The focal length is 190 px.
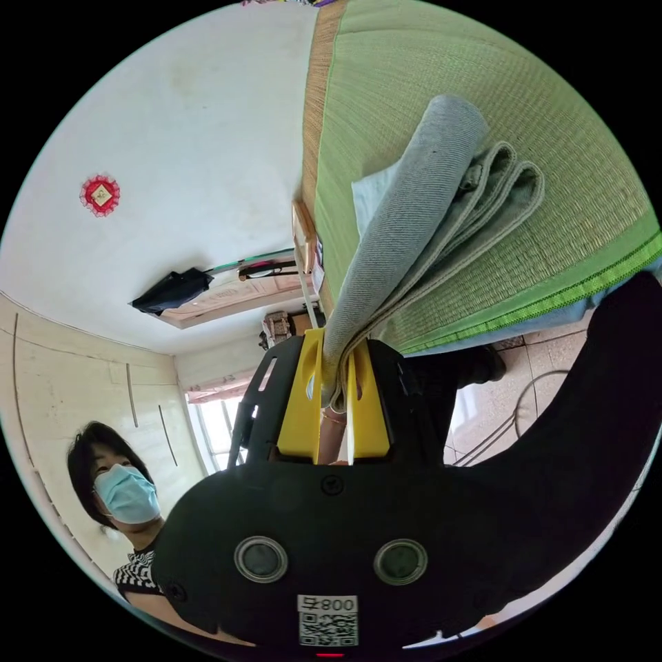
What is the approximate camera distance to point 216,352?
12.533ft

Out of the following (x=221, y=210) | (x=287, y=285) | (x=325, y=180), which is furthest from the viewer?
(x=287, y=285)

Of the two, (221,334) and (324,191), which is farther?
(221,334)

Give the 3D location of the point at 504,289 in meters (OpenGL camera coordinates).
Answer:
(0.225, 0.063, -0.193)

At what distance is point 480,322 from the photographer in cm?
25.3

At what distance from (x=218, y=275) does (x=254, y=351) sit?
7.842 ft

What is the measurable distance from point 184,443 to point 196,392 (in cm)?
132.2

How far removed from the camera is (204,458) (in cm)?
354.5

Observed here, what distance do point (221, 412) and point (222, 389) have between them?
0.62 m

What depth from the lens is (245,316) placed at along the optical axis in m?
3.12

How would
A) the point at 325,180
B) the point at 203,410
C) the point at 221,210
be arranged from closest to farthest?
the point at 325,180 → the point at 221,210 → the point at 203,410

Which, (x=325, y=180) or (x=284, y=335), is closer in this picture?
(x=325, y=180)

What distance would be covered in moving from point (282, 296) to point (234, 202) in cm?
199.1

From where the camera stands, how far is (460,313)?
28.8cm

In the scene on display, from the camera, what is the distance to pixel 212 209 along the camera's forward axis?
1.00 metres

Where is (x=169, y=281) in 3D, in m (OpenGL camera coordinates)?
(-1.590, 0.535, -1.430)

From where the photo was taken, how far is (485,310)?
0.775 ft

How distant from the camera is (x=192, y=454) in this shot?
133.23 inches

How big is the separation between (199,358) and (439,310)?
474.6 cm

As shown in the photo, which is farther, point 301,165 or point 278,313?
point 278,313

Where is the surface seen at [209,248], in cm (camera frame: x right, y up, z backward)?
(-107.1, 75.5, -135.7)

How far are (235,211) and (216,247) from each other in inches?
17.13

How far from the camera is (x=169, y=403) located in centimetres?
324.3
